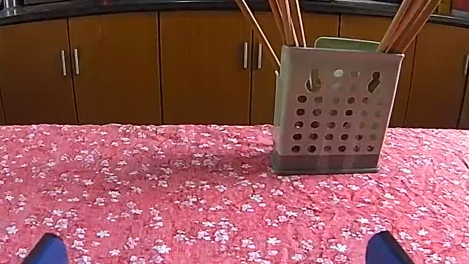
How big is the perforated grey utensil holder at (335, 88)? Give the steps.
Physical size ≈ 15.1 cm
Edges: (332, 173), (342, 38)
Size in the image = sqrt((342 - 332)^2 + (173 - 38)^2) = 135 px
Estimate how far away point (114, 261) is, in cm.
26.0
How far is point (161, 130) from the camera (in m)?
0.490
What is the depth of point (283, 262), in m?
0.264
